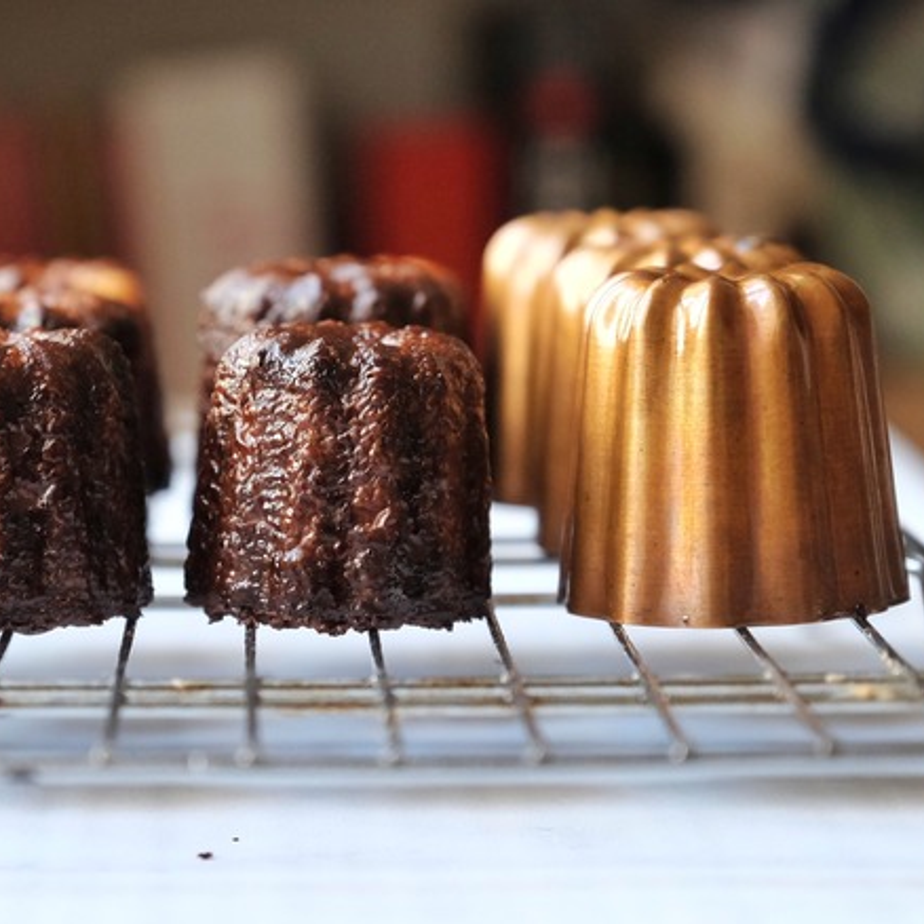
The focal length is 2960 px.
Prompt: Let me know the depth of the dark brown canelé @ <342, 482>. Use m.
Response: Around 0.469 meters.

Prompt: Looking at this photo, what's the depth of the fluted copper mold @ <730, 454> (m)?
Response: Its depth is about 0.460 meters.

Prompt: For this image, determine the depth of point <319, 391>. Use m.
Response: Looks like 0.468 meters.

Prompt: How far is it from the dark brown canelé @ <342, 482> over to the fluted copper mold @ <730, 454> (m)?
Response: The distance is about 0.061 meters.

